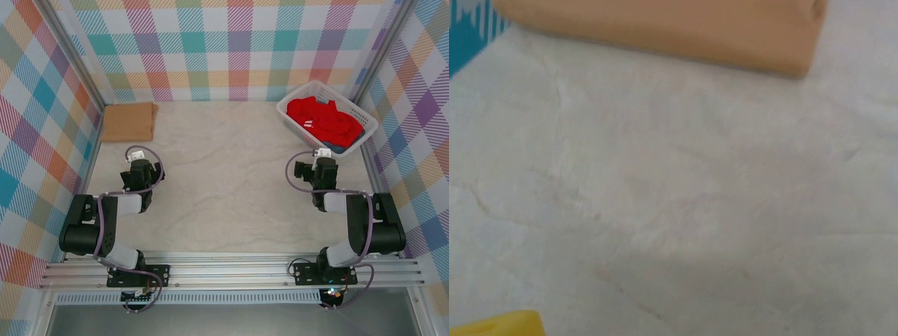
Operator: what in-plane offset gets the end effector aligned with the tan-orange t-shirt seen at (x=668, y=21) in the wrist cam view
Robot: 1.3 inches to the left and 2.9 inches up in the tool frame.
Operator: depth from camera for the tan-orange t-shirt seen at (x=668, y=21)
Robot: 9.0 inches from the camera.
